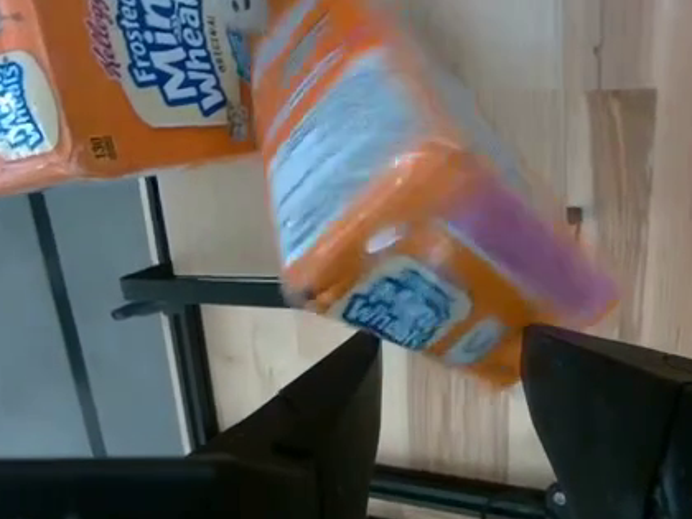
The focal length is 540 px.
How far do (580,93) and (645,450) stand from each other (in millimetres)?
308

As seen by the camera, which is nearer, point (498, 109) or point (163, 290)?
point (163, 290)

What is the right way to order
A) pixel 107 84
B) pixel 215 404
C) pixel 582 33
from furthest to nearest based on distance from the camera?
pixel 215 404
pixel 582 33
pixel 107 84

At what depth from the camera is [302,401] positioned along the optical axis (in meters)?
0.073

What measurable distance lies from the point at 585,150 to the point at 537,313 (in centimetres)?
24.8

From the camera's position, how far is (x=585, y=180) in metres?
0.327

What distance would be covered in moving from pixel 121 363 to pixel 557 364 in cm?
188.4

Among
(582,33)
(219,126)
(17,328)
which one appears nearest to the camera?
(219,126)

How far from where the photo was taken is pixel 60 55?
130 mm

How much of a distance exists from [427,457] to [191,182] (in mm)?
286

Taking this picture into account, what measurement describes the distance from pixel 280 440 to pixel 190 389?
1.443ft

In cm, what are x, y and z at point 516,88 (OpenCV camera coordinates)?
(11.0, -11.0, 33.2)

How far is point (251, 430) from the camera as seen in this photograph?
0.066 meters

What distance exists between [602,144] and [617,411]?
0.297m

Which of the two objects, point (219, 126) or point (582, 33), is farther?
point (582, 33)

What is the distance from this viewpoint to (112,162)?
0.141 metres

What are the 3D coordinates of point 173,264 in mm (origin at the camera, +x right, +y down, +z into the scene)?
(-87, 3, 284)

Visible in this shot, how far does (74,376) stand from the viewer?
74.68 inches

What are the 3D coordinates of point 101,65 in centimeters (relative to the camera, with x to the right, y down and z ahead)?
(-6.1, -4.9, 13.9)

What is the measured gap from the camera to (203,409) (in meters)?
0.476

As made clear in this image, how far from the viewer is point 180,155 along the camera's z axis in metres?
0.162

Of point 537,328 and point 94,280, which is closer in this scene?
point 537,328

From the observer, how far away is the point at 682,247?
0.312 metres
